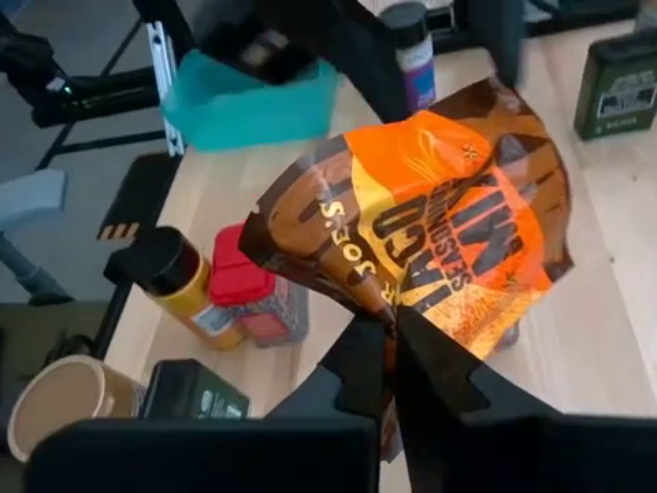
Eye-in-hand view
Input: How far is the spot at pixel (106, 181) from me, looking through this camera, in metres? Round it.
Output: 2.07 metres
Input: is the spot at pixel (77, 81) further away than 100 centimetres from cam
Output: No
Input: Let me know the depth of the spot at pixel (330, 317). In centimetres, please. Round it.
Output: 36 centimetres
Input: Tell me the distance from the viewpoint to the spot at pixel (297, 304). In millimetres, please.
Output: 341 millimetres
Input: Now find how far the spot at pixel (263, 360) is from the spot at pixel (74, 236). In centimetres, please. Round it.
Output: 185 centimetres
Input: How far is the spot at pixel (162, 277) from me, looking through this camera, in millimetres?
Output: 286 millimetres
